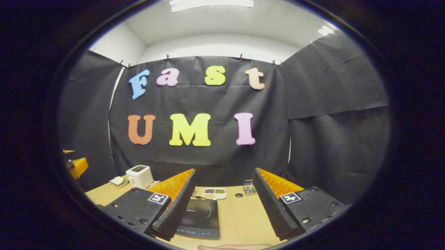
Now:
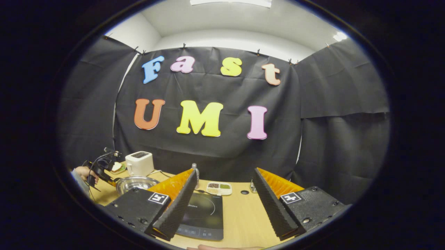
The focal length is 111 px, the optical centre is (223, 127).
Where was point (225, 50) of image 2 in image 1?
[208, 58]
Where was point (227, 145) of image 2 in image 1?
[218, 153]
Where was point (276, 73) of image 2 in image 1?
[259, 77]
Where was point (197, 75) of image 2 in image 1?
[183, 87]
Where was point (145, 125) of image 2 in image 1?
[139, 141]
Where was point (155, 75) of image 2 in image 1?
[143, 90]
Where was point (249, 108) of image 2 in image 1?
[235, 116]
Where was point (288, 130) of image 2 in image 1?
[276, 133]
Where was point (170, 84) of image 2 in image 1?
[158, 98]
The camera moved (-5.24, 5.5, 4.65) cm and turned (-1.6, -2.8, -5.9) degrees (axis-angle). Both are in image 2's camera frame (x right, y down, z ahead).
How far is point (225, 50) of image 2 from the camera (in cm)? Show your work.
Match in image 1: (208, 58)
Lens distortion: too large to triangulate
Depth ≈ 95.6 cm
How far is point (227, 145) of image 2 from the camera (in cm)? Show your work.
Match in image 1: (218, 153)
Lens distortion: small
Without the rotation = (218, 153) rotated by (1.6, 2.8, 5.9) degrees = (221, 149)
Disparity in x = 221 − 227 = -6 px, too small to triangulate
Depth ≈ 88.2 cm
